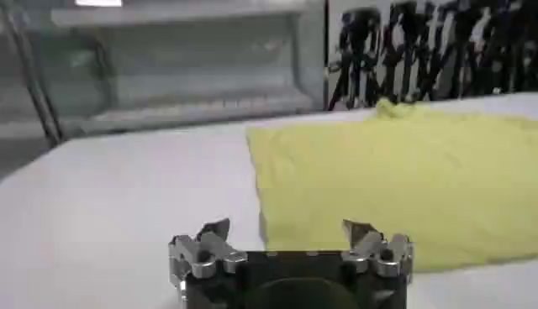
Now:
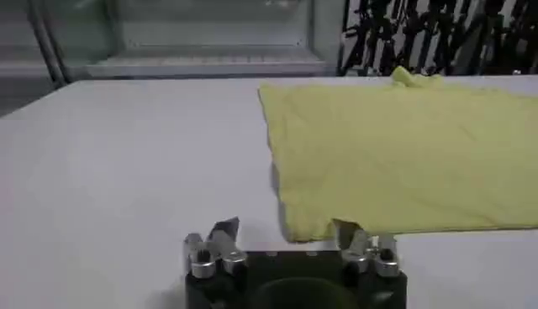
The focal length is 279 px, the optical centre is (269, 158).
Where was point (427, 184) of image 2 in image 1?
[417, 219]
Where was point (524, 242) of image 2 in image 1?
[521, 276]
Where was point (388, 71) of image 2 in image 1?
[374, 102]
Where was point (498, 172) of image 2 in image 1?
[486, 200]
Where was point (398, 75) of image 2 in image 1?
[381, 107]
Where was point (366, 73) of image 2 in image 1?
[352, 104]
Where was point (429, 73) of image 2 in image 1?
[413, 99]
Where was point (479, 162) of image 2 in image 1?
[467, 190]
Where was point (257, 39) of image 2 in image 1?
[246, 81]
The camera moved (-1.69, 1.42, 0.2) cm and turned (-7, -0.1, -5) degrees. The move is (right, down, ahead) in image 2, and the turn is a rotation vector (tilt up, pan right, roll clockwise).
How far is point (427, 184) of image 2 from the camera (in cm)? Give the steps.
Same point in image 1: (417, 219)
Lens distortion: small
With the camera's turn undone = (417, 219) rotated by (7, 0.1, 5) degrees = (410, 196)
Disparity in x = 410 - 427 = -17 px
Pixels from centre = 410 - 269 = 141 px
Depth = (focal length * move right - pixels from centre * move ahead) / disparity = (279 * (-1.69) - 141 * 0.2) / (-17) = (-471.51 - 28.2) / (-17) = -499.71 / (-17) = 29.4 cm
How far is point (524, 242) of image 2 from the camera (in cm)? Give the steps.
Same point in image 1: (521, 276)
Lens distortion: small
With the camera's turn undone = (521, 276) rotated by (7, 0.1, 5) degrees = (501, 258)
Disparity in x = 501 - 524 = -23 px
Pixels from centre = 501 - 269 = 232 px
Depth = (focal length * move right - pixels from centre * move ahead) / disparity = (279 * (-1.69) - 232 * 0.2) / (-23) = (-471.51 - 46.4) / (-23) = -517.91 / (-23) = 22.5 cm
